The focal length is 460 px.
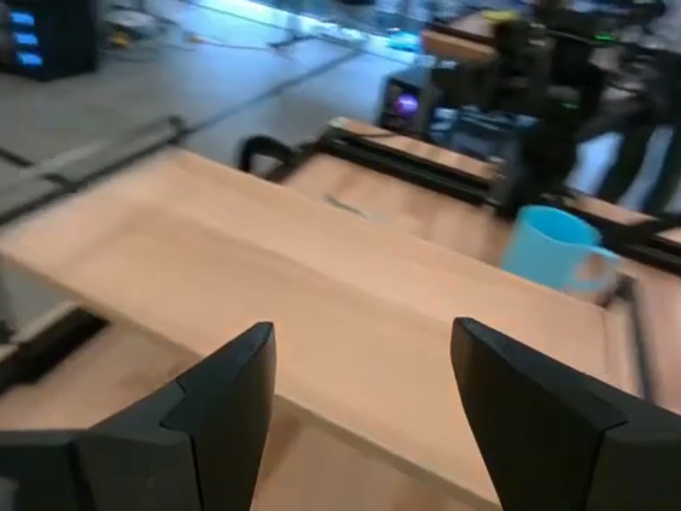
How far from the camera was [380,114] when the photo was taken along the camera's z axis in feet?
9.71

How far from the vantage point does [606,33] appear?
573 millimetres

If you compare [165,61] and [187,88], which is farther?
[165,61]

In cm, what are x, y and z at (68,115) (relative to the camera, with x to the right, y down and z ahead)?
(-160.1, -82.3, 262.3)

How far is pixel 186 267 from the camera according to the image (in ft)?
1.01

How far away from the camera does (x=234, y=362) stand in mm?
81

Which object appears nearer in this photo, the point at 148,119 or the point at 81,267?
the point at 81,267

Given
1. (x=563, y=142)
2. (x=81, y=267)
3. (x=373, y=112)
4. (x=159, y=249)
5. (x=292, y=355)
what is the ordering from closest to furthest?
(x=292, y=355), (x=81, y=267), (x=159, y=249), (x=563, y=142), (x=373, y=112)

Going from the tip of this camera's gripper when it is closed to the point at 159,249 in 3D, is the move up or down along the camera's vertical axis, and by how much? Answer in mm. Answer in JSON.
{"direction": "up", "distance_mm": 25}

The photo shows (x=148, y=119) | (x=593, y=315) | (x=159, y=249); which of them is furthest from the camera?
(x=148, y=119)

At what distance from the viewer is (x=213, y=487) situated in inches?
2.53

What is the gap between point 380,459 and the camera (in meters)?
0.23

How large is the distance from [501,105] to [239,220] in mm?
376

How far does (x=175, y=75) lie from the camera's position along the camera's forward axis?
11.242 ft

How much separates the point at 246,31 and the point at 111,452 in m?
5.09

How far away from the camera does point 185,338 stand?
0.26 meters

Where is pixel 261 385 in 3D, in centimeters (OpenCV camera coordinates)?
(-1.6, 2.6, 9.0)

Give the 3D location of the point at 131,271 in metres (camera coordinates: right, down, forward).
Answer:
(-0.138, 0.011, 0.296)

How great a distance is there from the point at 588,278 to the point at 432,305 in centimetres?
42.3

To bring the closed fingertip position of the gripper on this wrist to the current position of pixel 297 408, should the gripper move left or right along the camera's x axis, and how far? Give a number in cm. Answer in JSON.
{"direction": "left", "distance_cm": 2.8}

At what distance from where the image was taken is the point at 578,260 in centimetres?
56.4

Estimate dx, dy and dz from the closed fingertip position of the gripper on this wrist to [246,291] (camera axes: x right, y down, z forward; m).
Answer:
(-0.068, 0.004, 0.192)

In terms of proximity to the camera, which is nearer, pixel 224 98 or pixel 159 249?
pixel 159 249

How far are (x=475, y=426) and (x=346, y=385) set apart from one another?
16.8 centimetres

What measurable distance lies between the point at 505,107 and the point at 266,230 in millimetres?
367

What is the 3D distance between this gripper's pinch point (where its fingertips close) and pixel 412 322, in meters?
0.20

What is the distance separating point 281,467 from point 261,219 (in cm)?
20.0
